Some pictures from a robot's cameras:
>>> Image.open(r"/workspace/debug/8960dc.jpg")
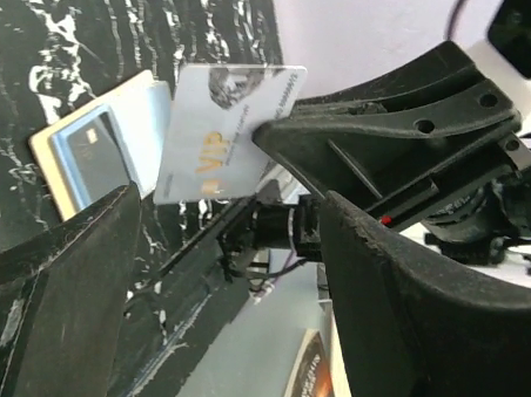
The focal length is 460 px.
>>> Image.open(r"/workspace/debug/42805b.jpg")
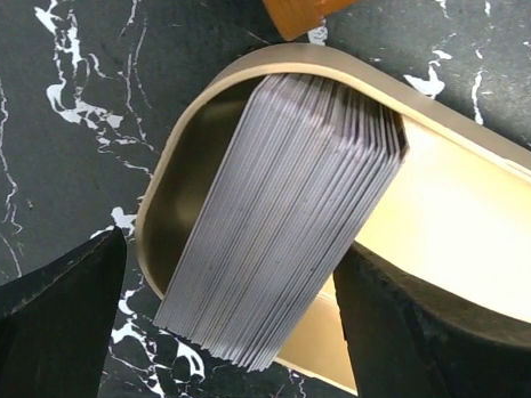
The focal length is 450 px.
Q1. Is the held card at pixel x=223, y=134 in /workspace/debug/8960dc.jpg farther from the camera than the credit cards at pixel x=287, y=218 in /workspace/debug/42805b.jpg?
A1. Yes

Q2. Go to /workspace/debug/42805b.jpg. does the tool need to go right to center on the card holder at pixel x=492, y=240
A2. Yes

